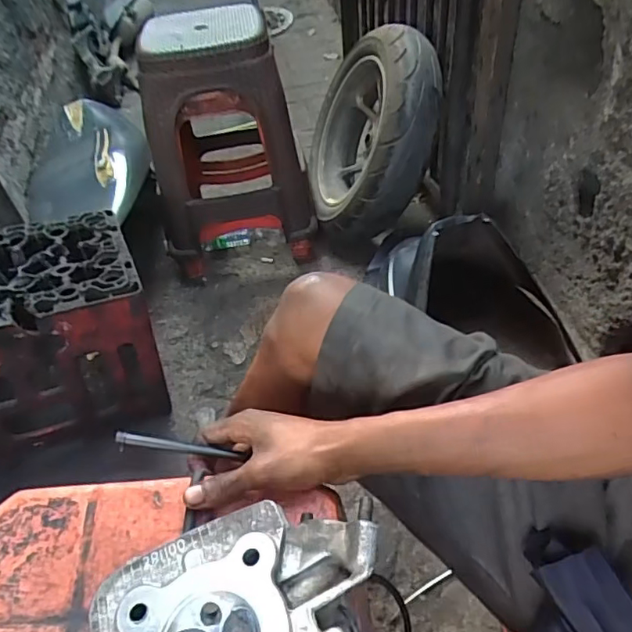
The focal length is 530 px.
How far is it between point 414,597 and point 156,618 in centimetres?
58.6

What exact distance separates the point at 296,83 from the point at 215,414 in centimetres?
164.2

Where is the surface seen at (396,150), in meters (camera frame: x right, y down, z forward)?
(0.167, -0.345, 1.113)

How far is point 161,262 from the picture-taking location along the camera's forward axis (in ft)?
4.745

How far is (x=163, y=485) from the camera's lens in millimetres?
406

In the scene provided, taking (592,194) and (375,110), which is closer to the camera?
(592,194)

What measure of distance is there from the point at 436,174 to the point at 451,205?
0.088m

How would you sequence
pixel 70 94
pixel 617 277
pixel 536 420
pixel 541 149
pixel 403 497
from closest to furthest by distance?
pixel 536 420, pixel 403 497, pixel 617 277, pixel 541 149, pixel 70 94

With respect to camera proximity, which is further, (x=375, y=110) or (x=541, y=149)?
(x=375, y=110)

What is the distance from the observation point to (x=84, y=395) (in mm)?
886

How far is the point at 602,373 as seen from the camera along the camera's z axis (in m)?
0.369

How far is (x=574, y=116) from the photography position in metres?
0.872

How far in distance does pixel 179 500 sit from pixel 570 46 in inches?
37.73

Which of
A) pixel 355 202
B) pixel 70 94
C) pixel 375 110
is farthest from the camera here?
pixel 70 94

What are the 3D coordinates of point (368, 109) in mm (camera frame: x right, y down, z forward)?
(139, -553, 1427)

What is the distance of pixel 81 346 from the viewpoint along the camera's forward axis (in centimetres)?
82.0

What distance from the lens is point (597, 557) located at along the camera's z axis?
369 millimetres

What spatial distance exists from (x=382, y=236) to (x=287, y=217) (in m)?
0.241

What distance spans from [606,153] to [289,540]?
0.795m

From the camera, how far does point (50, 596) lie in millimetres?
367

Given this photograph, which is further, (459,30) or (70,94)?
(70,94)

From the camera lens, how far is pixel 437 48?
3.716 feet

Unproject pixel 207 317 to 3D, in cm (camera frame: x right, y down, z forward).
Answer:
(-25.5, 0.3, 125.3)
